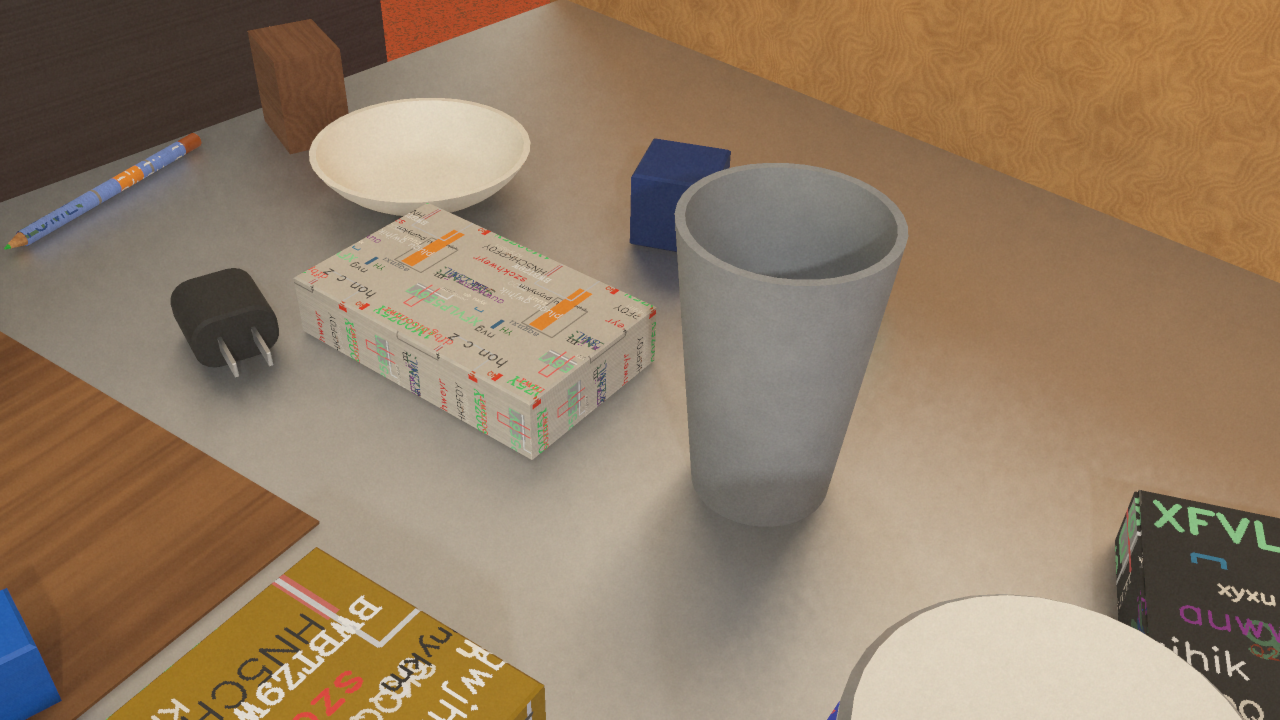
Operator: So is the cup located at (778, 332) further from the camera than 700 mm, would you say? Answer yes or no.
Robot: No.
Operator: Estimate depth: the bowl located at (420, 154). Measure in mm.
Robot: Roughly 570 mm.
Operator: what is distance of the box located at (479, 325) to the camera
Measure in mm.
Robot: Roughly 426 mm.
